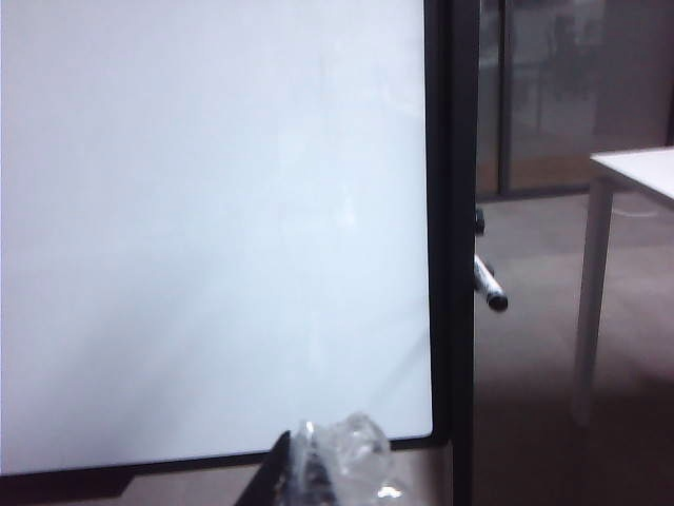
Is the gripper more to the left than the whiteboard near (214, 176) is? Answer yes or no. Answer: no
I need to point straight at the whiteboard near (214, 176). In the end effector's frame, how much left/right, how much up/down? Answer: left 0.101 m, then down 0.068 m
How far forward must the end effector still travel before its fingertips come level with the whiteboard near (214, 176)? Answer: about 0.296 m
